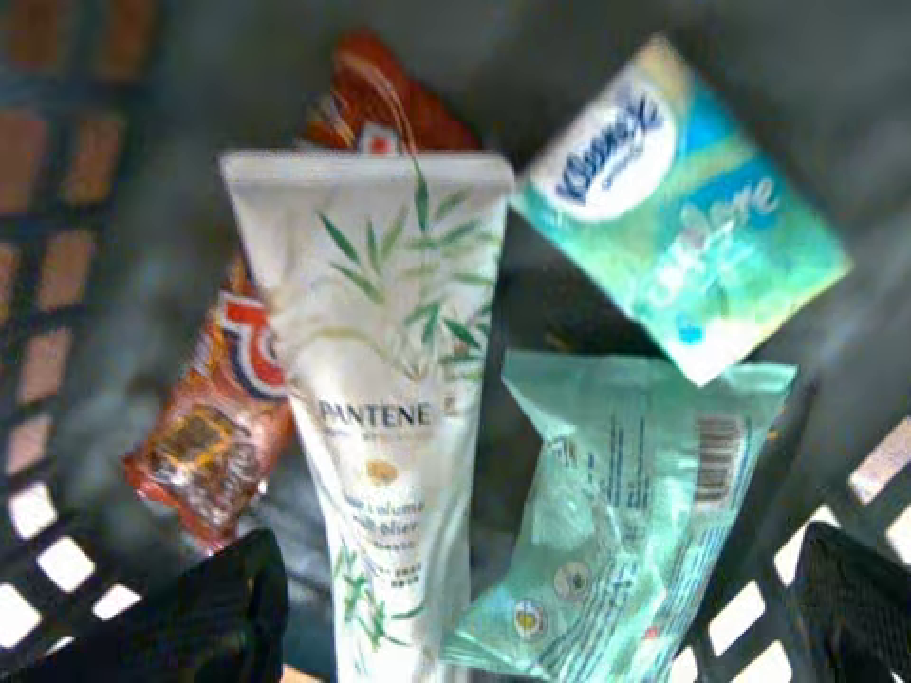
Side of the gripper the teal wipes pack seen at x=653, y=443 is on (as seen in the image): right
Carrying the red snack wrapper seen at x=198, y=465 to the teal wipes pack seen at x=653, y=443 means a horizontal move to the right in the frame.
